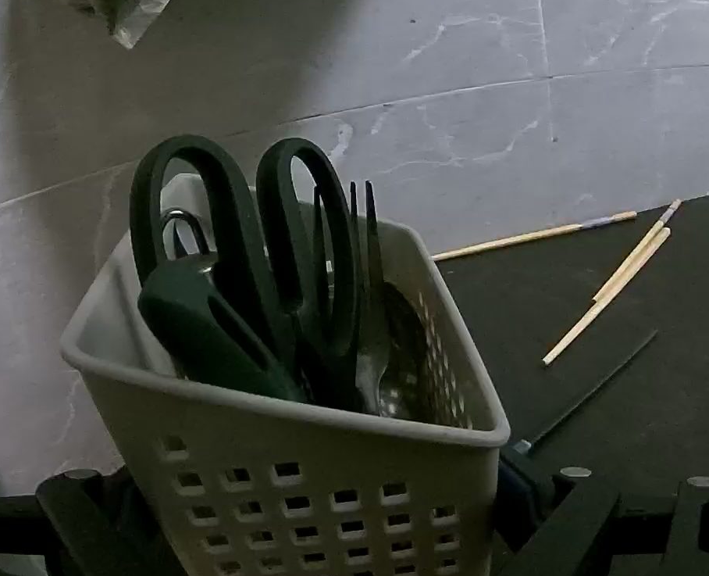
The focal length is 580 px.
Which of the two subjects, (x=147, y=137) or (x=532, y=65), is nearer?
(x=147, y=137)

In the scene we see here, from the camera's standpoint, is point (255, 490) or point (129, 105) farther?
point (129, 105)

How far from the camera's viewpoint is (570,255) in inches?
18.71

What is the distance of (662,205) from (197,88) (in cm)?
45.7

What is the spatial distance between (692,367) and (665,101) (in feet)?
0.999

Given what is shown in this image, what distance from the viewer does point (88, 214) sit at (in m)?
0.417

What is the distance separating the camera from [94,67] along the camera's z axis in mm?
374

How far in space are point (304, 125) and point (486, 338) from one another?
0.206 m

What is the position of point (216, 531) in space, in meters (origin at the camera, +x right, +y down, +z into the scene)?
(-0.026, 0.046, 0.102)

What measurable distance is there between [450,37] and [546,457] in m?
0.319

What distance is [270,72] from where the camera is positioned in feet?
1.339

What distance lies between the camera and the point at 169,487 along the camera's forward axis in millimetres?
98

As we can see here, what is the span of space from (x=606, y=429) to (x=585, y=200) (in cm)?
28.7

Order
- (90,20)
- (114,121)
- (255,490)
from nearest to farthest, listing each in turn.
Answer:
(255,490)
(90,20)
(114,121)

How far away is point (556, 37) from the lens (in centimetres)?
44.5

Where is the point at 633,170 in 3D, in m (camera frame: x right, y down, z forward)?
(0.272, -0.114, 0.515)

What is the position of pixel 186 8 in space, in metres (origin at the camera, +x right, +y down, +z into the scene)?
(-0.118, -0.201, 0.373)

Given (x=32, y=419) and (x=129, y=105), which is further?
(x=32, y=419)

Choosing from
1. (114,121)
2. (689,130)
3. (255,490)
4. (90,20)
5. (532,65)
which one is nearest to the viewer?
(255,490)

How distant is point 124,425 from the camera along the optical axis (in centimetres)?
9.6

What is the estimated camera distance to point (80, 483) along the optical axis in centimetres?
9.3

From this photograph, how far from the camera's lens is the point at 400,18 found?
41.2cm

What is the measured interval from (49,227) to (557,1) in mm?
455
